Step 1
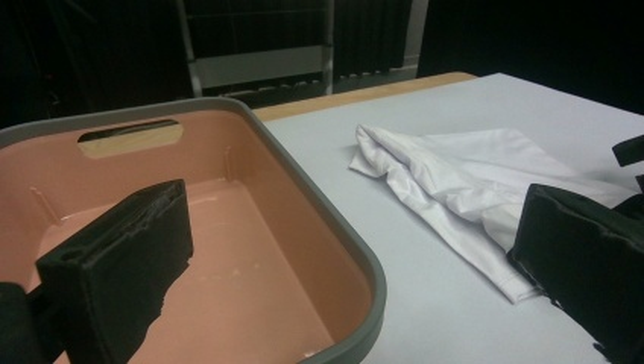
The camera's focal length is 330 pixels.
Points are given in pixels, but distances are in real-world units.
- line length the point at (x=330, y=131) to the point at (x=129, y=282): 40.1 cm.
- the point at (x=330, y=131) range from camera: 45.4 cm.
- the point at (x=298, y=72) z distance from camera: 191.4 cm.
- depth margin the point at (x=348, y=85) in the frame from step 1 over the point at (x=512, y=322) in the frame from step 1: 225.3 cm.
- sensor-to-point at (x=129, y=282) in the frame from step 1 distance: 6.7 cm.
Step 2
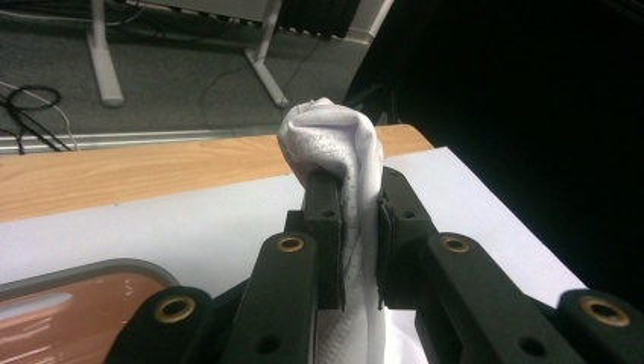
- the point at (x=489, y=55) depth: 111.2 cm.
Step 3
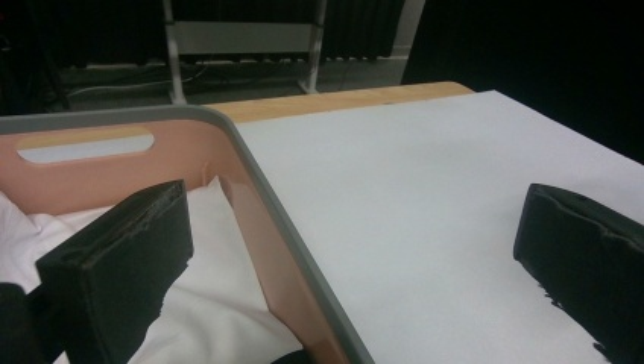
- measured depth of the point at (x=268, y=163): 36.6 cm.
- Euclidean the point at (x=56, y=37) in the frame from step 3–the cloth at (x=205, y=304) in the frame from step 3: 207.1 cm.
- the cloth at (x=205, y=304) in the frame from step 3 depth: 21.7 cm.
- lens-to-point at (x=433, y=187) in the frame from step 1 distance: 34.1 cm.
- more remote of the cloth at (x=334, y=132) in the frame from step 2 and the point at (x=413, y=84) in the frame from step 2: The point at (x=413, y=84) in the frame from step 2.
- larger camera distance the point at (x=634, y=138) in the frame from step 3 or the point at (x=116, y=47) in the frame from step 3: The point at (x=116, y=47) in the frame from step 3.
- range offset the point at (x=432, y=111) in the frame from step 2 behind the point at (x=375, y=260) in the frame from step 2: 126.4 cm.
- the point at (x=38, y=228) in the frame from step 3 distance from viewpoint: 23.4 cm.
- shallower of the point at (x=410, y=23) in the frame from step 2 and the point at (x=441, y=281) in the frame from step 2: The point at (x=441, y=281) in the frame from step 2.
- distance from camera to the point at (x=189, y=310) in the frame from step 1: 22.4 cm.
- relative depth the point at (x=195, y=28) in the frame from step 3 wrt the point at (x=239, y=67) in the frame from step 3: -59.5 cm.
